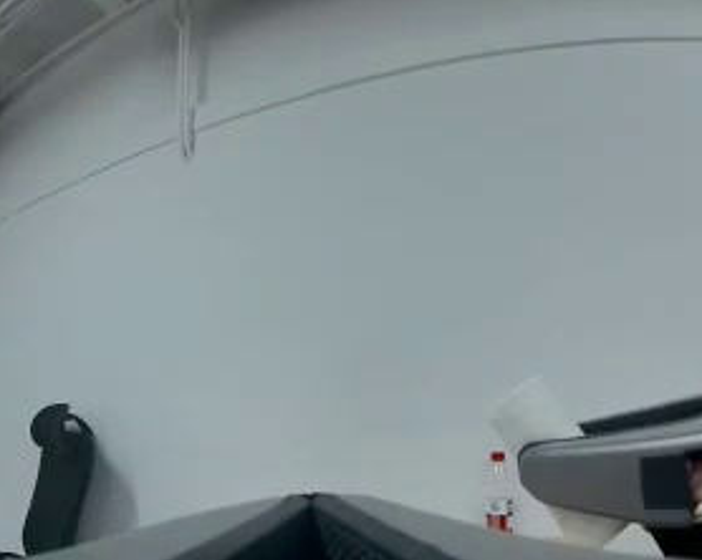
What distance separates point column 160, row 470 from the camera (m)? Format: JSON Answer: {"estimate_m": 1.080}
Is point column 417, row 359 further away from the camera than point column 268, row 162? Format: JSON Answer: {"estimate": false}
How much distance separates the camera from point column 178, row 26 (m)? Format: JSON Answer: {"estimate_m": 1.591}
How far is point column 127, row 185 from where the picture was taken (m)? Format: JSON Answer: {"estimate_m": 1.482}
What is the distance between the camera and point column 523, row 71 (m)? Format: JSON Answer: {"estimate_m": 1.167}
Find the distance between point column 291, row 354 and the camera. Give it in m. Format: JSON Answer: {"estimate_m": 1.086}
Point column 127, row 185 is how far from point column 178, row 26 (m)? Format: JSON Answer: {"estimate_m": 0.861}
